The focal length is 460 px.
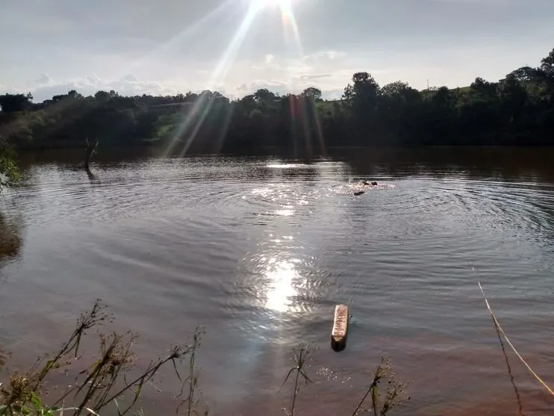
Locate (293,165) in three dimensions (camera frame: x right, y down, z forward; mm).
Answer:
(1826, -4840, 52156)

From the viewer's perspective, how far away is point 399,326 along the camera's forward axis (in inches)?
411

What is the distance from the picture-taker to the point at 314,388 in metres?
8.15

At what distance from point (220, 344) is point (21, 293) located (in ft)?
22.2

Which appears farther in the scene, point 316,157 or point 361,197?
point 316,157

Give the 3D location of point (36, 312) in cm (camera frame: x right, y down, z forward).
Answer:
(-607, 264, 1160)

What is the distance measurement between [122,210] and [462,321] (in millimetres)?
18895

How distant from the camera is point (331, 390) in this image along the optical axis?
807cm

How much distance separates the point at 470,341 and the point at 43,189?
3160 centimetres

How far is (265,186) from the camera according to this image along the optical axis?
108 ft

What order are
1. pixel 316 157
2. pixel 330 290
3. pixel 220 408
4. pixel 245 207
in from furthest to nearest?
1. pixel 316 157
2. pixel 245 207
3. pixel 330 290
4. pixel 220 408

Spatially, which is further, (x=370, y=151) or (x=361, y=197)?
(x=370, y=151)

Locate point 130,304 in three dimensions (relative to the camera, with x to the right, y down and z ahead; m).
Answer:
(-3.86, 2.54, 12.07)

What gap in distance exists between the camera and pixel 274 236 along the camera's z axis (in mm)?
18625

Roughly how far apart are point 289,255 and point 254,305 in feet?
14.1

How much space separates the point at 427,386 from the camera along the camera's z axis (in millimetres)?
8102

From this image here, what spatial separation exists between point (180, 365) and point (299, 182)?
27025 millimetres

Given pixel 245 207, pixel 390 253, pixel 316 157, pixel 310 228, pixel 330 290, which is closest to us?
pixel 330 290

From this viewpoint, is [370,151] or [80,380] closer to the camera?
[80,380]

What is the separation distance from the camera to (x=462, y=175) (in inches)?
1474

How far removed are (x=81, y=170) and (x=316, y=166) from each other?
24.8 m

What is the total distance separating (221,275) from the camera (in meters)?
14.2

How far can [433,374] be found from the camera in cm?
845
